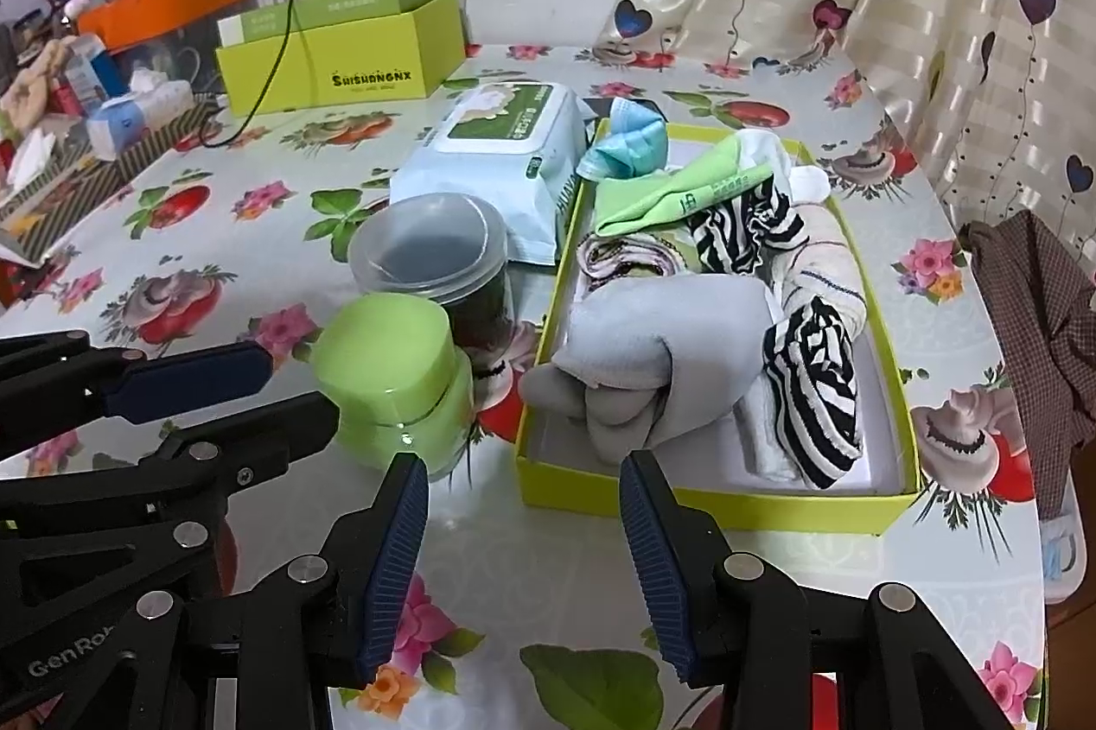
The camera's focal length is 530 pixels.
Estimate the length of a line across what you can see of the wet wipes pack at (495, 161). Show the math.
True size ≈ 9.1 cm
Edge pixels: (424, 142), (577, 183)
Size in the image = sqrt((577 - 424)^2 + (183 - 142)^2) = 158 px
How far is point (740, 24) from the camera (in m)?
0.50
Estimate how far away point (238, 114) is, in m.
0.56
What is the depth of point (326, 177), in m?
0.40
